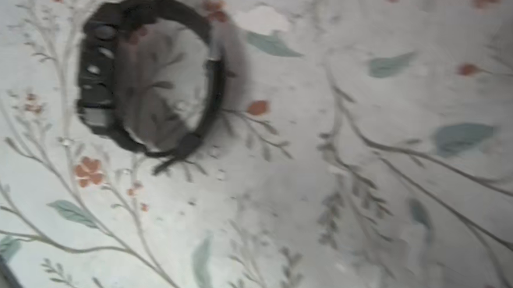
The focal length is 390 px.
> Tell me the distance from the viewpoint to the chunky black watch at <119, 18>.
17.2cm from the camera.
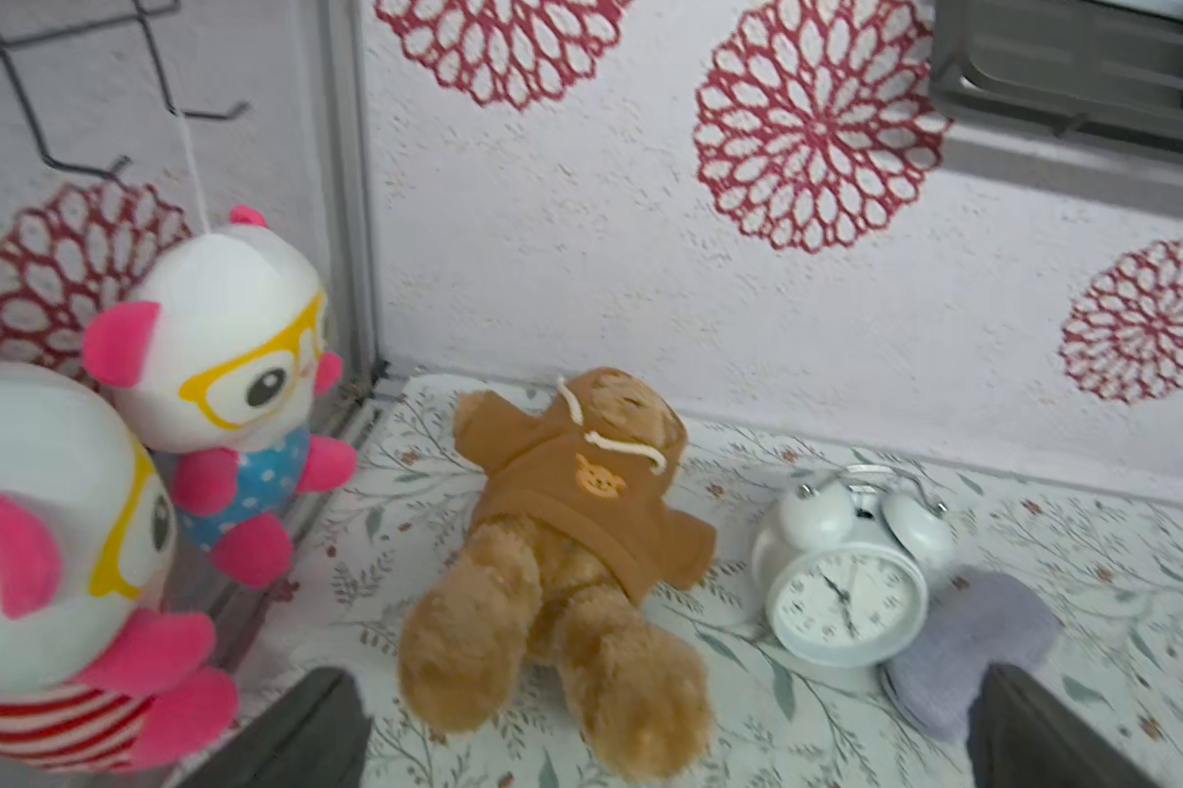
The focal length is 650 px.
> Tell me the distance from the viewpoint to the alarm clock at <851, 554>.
40.0cm from the camera.
